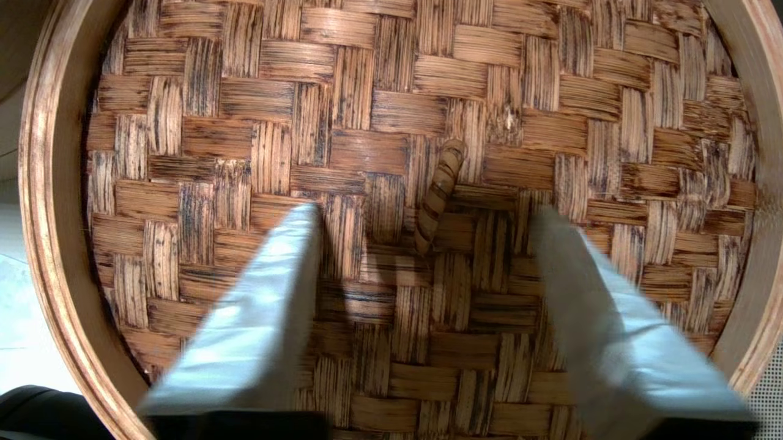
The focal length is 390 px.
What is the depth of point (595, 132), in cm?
13.9
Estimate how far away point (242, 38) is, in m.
0.14
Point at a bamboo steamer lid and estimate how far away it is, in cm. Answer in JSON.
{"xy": [276, 102], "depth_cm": 13.5}
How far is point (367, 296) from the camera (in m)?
0.14
